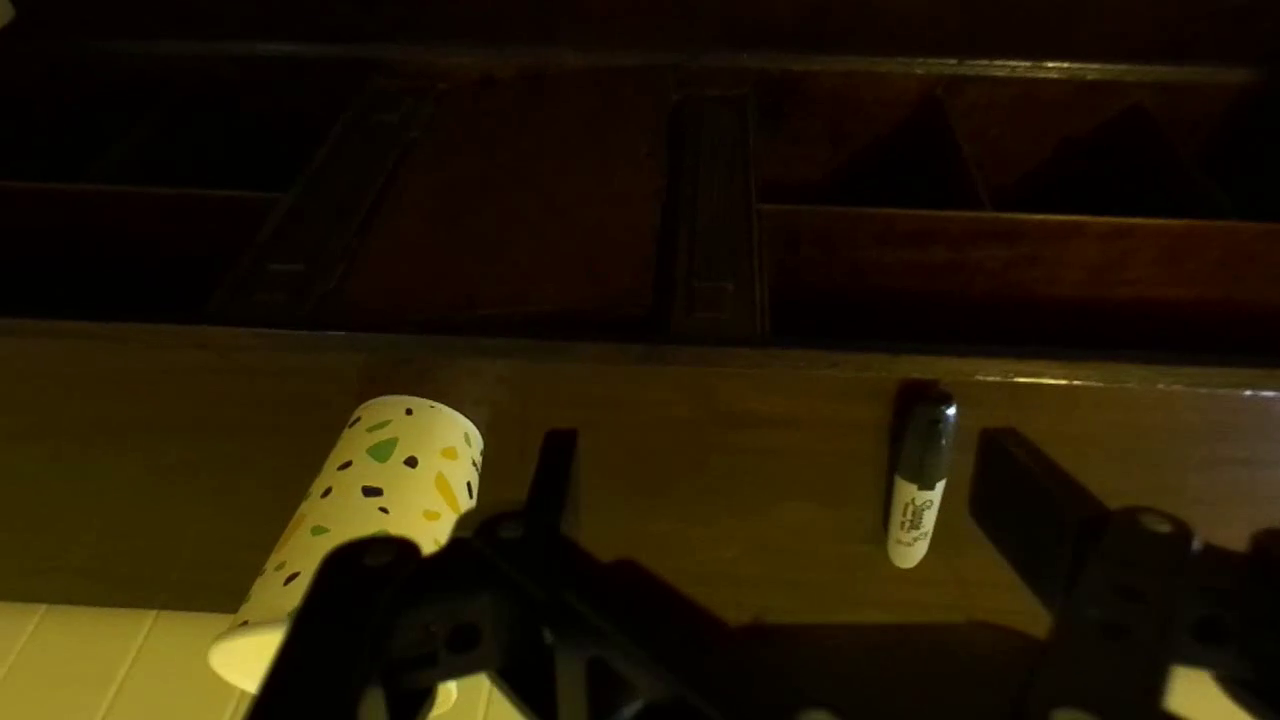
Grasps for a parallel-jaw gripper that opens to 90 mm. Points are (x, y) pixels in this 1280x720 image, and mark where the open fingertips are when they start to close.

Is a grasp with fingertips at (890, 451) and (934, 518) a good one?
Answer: No

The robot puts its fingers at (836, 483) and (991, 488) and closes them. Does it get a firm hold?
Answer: Yes

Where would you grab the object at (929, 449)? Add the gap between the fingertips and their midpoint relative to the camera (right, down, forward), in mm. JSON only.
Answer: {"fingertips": [[864, 490], [961, 487]], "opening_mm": 42, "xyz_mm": [123, 57, 335]}

